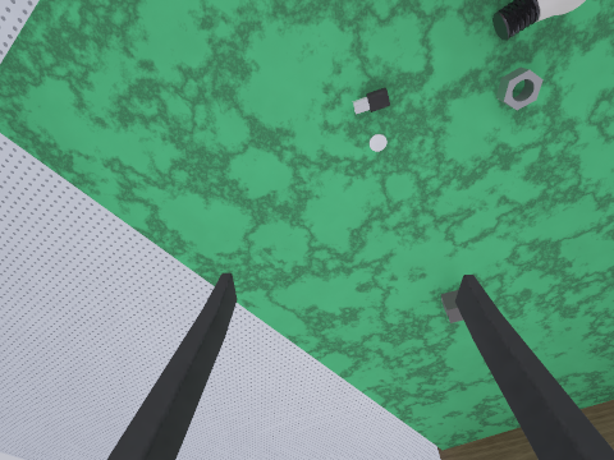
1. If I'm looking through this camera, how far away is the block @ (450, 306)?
Somewhere near 46.4 cm.
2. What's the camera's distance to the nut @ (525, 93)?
Approximately 31.2 cm.
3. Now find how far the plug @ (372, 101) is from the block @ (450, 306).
Around 32.1 cm.
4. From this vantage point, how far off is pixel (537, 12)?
Roughly 25.3 cm.
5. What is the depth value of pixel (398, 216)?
It's 40.7 cm away.
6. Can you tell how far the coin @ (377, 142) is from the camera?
That's 35.0 cm.
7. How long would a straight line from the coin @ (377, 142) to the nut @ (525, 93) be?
That's roughly 15.2 cm.
